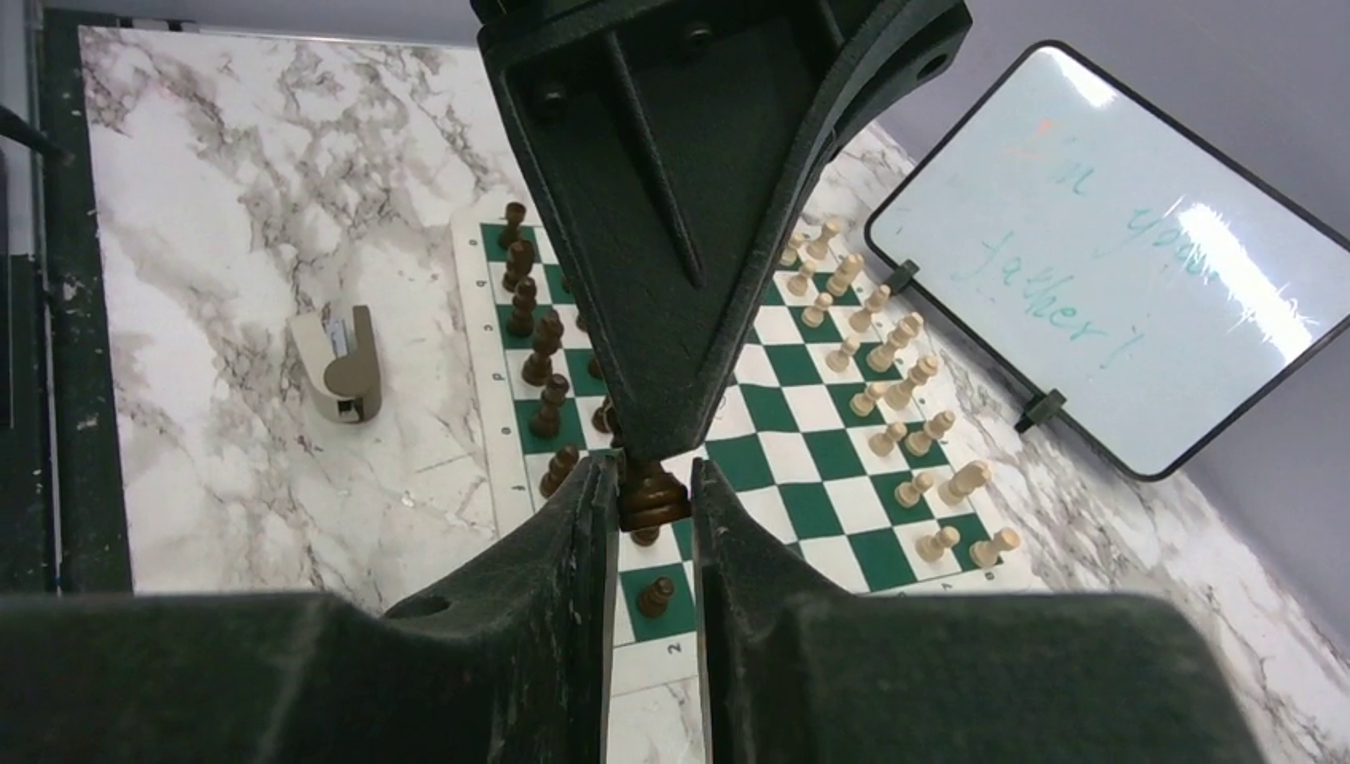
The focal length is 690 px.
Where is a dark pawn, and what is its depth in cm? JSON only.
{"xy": [527, 293], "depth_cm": 40.8}
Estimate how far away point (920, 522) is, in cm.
44.7
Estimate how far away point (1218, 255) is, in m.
0.49
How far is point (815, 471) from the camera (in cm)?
44.3
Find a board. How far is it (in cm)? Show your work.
Position in the image: (1140, 277)
Opposite edges: (966, 116), (1269, 386)
Size in pixels = sqrt((1269 - 966)^2 + (386 - 116)^2) = 406 px
Real size ≈ 29.4 cm
Depth = focal length * real size / size in pixels = 690 * 29.4 / 406 = 50.0 cm
